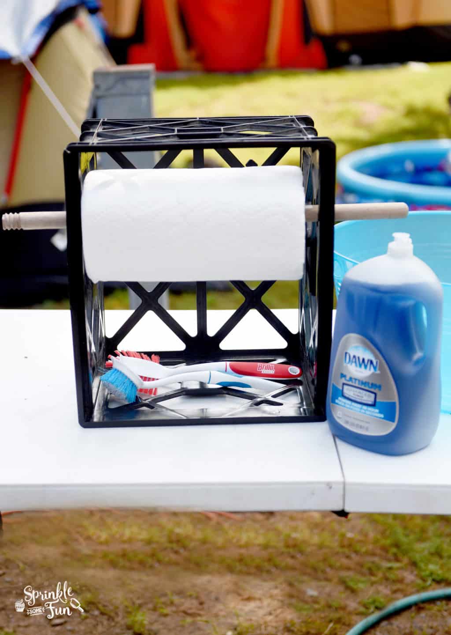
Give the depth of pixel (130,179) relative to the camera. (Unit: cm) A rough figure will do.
Close to 122 cm.

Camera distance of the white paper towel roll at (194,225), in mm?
1204 mm.

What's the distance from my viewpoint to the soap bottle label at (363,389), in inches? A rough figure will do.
Approximately 47 in.

